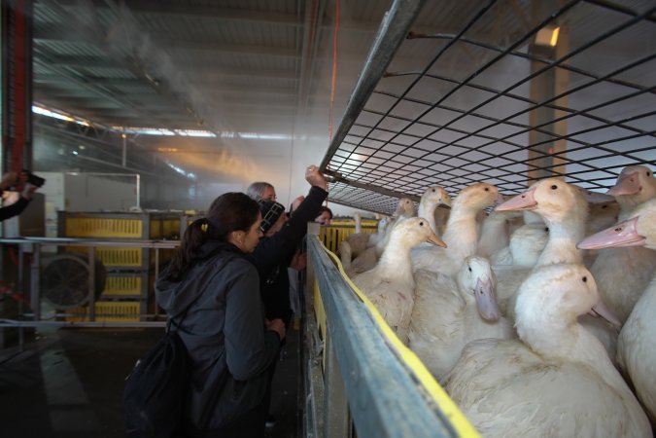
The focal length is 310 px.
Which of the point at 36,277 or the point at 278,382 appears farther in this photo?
the point at 36,277

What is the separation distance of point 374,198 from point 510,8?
2875 mm

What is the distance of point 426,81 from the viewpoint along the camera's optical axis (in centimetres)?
416

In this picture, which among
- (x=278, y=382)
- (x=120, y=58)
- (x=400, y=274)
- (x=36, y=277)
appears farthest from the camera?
(x=120, y=58)

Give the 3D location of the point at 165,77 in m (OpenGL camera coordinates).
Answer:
(-3.06, 2.66, -5.88)

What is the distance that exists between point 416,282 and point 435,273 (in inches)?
6.6

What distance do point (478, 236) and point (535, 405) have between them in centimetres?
158

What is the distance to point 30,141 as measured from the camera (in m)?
3.82

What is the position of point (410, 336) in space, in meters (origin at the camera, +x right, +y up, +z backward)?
(0.37, -0.52, -1.40)

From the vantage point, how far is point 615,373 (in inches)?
34.2

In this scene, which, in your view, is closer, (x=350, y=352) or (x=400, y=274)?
(x=350, y=352)

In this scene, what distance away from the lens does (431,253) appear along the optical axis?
201 centimetres

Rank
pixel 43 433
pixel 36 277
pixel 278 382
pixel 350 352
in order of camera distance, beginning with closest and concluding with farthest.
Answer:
pixel 350 352 → pixel 43 433 → pixel 278 382 → pixel 36 277

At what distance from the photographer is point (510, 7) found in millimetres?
3754

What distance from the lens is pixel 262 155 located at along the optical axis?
554 inches

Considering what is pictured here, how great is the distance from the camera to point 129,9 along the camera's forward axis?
425 cm

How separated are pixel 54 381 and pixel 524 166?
521cm

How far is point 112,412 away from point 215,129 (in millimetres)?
9169

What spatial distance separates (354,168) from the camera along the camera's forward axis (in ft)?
8.14

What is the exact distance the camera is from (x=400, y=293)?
1440mm

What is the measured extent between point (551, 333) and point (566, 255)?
479 mm

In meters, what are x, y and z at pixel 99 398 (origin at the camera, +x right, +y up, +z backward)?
(-1.89, -1.48, -2.58)

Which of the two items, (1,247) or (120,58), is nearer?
(1,247)
